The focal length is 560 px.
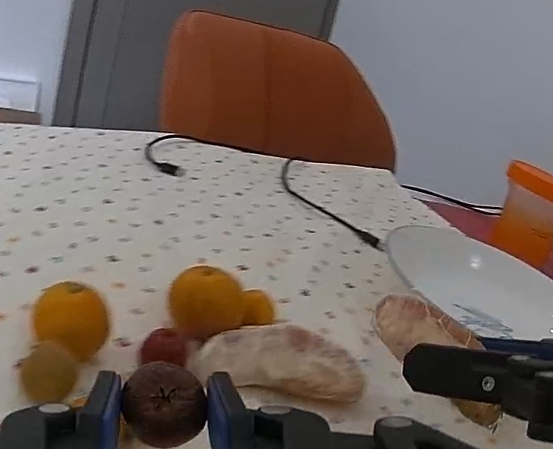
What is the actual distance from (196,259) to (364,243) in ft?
0.615

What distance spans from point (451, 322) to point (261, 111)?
67.9 centimetres

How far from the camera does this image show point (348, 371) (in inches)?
11.12

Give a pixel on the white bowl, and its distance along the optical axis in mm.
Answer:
(494,286), 476 mm

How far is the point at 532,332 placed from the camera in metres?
0.435

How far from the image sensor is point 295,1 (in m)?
1.859

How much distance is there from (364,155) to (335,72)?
151 mm

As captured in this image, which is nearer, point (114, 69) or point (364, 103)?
point (364, 103)

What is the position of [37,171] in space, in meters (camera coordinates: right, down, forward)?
(-0.205, -0.048, 0.449)

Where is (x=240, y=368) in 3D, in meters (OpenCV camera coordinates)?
(-0.017, 0.072, 0.269)

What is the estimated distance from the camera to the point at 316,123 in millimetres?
920

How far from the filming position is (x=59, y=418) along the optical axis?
0.096m

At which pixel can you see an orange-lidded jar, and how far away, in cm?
[539, 211], 59.7 cm

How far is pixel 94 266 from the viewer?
335 millimetres

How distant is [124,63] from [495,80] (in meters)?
1.145

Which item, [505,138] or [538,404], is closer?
[538,404]

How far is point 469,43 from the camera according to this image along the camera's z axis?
134.2 cm

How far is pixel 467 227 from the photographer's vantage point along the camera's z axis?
0.699m

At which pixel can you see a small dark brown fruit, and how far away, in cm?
[164,403], 13.7 cm
